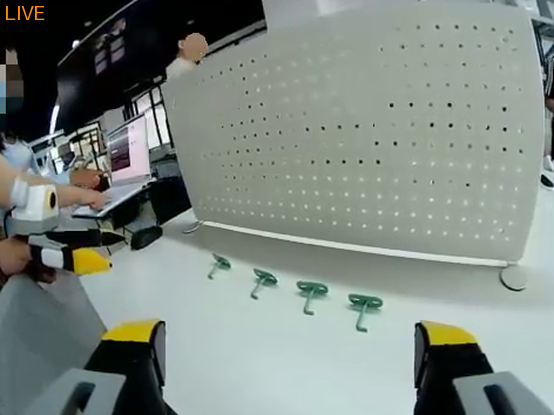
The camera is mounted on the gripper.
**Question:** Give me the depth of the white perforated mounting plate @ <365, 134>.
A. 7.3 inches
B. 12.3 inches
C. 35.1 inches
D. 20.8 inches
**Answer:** B. 12.3 inches

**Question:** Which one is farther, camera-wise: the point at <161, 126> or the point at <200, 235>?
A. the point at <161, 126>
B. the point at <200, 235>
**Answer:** A. the point at <161, 126>

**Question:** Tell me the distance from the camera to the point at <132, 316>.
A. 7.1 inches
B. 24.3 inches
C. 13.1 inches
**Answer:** C. 13.1 inches

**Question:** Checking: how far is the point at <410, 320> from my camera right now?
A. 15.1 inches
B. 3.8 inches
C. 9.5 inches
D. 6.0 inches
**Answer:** C. 9.5 inches

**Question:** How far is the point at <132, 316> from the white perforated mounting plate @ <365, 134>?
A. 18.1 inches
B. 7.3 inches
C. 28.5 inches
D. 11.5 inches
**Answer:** A. 18.1 inches

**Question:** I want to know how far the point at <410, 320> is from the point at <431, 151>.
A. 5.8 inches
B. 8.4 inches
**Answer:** B. 8.4 inches

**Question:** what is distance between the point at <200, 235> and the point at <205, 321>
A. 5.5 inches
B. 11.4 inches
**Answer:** B. 11.4 inches

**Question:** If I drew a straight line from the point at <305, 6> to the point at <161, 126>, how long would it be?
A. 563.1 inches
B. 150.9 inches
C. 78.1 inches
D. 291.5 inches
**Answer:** B. 150.9 inches

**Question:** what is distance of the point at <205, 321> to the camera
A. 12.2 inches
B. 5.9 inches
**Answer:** A. 12.2 inches

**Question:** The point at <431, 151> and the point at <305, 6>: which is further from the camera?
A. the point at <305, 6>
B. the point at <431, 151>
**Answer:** A. the point at <305, 6>

